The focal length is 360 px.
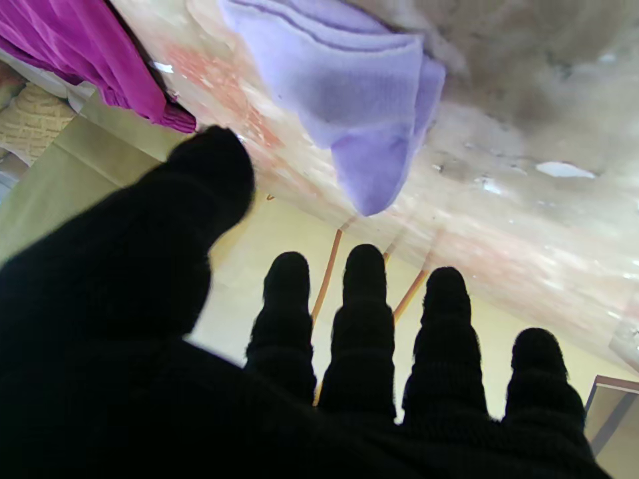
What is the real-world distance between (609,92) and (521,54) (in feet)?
0.076

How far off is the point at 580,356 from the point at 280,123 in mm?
405

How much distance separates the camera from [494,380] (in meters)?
0.433

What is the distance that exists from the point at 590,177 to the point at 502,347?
0.380 metres

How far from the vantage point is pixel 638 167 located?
3.90 inches

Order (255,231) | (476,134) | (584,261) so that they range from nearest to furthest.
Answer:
1. (476,134)
2. (584,261)
3. (255,231)

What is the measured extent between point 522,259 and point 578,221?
0.294 feet

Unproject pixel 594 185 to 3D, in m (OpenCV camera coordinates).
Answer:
(0.095, -0.019, 0.119)

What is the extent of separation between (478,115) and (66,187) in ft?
1.790

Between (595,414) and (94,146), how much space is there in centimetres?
70.0

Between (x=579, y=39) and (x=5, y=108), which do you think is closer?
(x=579, y=39)

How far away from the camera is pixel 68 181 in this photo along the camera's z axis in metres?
0.506

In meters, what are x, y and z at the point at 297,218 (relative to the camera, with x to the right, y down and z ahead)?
(-0.037, -0.040, 0.675)

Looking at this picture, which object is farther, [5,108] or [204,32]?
[5,108]

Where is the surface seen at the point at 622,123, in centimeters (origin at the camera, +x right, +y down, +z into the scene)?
(7.9, -3.0, 8.8)

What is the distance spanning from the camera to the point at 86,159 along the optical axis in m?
0.512

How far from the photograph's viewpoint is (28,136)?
938 millimetres

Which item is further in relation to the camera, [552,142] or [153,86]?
[153,86]

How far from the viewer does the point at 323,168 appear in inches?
11.72

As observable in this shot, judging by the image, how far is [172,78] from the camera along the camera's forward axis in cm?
29.5

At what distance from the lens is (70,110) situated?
96.2 centimetres

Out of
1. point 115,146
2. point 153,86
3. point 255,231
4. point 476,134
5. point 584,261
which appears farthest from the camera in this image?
point 255,231

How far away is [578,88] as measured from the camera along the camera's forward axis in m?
0.087
